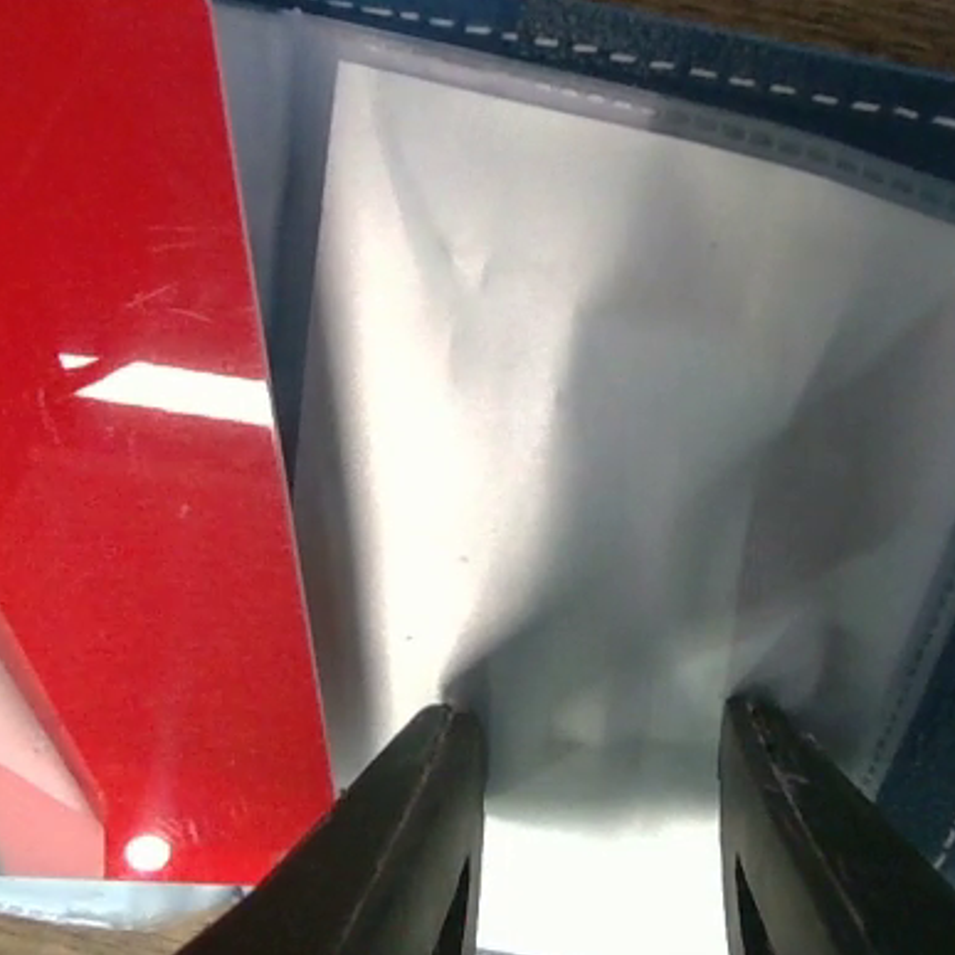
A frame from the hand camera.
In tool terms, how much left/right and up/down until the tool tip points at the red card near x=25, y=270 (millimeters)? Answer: Slide 44 mm left and 51 mm up.
